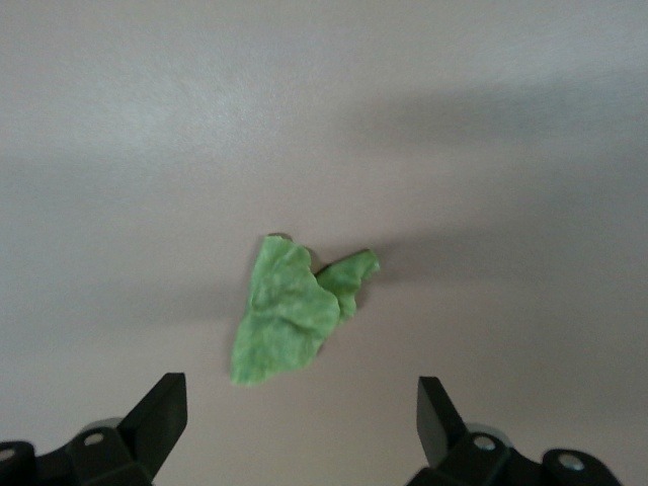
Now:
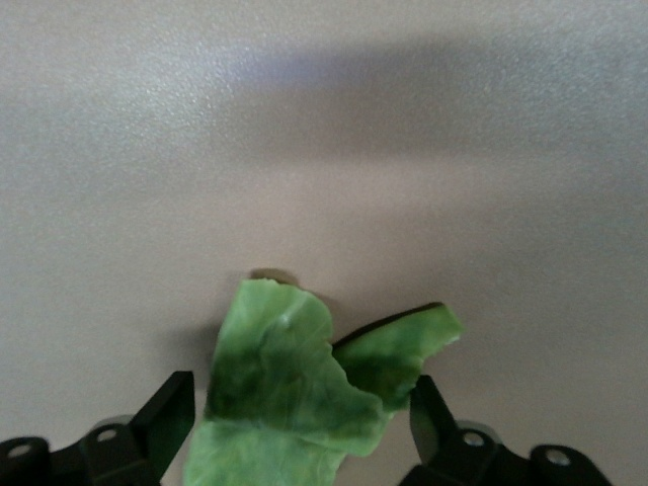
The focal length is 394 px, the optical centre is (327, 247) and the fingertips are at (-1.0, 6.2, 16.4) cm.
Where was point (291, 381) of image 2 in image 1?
[290, 292]
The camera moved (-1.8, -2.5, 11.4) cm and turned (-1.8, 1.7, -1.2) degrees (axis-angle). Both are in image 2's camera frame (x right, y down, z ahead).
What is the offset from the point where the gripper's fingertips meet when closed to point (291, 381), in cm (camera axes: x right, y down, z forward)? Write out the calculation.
Same point in image 1: (290, 292)
Lens distortion: small
Without the rotation = (290, 292) rotated by (1.8, -1.7, 1.2) degrees = (277, 279)
Parallax in y = 279 − 381 = -102 px
Pixels from centre = 279 − 247 = 32 px
Depth = (focal length × move down − pixels from centre × move ahead) ÷ parallax = (394 × (-2.5) − 32 × 11.4) ÷ (-102) = (-985 − 364.8) ÷ (-102) = -1349.8 ÷ (-102) = 13.2 cm
Right of the camera = (x − centre x) × depth ÷ focal length = (291 − 327) × 13.2 ÷ 394 = -1.2 cm
Down from the camera = (y − centre y) × depth ÷ focal length = (381 − 247) × 13.2 ÷ 394 = 4.5 cm
From the fingertips = (right, down, depth) − fingertips = (-1.2, 4.5, 13.2) − (-1.0, 6.2, 16.4) = (-0.2, -1.7, -3.2) cm
Is that point where the fingertips would close? no
